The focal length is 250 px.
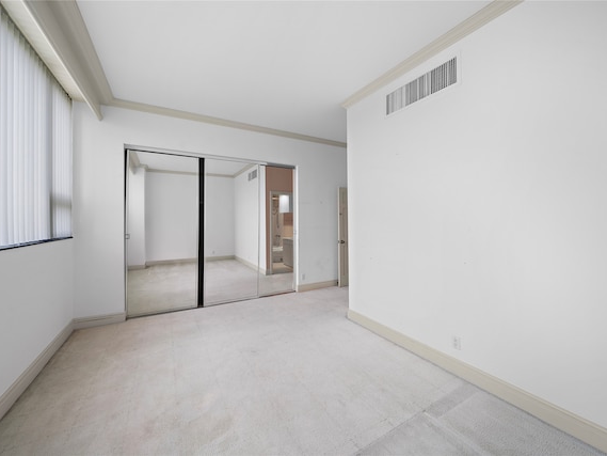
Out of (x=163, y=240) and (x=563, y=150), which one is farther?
(x=163, y=240)

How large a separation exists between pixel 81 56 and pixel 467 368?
14.8ft

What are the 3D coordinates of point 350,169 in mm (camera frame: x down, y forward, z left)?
(-809, 3524, -634)

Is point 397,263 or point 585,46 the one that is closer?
point 585,46

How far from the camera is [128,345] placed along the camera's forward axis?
106 inches

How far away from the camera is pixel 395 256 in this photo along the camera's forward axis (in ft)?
9.45

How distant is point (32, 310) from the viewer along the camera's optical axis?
209cm

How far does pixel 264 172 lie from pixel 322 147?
127 centimetres

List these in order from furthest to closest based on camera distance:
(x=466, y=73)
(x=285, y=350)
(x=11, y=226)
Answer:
(x=285, y=350) > (x=466, y=73) > (x=11, y=226)

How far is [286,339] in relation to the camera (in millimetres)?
2913

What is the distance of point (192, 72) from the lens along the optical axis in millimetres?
2753

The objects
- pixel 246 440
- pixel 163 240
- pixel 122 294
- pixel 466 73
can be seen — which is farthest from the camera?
pixel 163 240

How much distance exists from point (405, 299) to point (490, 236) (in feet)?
3.46

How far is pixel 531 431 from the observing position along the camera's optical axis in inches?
66.4

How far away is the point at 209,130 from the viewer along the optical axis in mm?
3950

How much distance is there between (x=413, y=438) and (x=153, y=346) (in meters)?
2.55

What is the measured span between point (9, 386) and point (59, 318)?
1072 millimetres

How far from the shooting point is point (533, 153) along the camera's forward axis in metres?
1.83

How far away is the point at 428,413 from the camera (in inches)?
71.4

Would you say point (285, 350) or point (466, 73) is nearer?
point (466, 73)

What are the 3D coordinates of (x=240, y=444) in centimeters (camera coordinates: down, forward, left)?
(130, 151, 38)

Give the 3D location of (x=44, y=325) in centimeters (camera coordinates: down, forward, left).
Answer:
(92, 230, 246)

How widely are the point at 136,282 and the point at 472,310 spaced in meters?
4.41
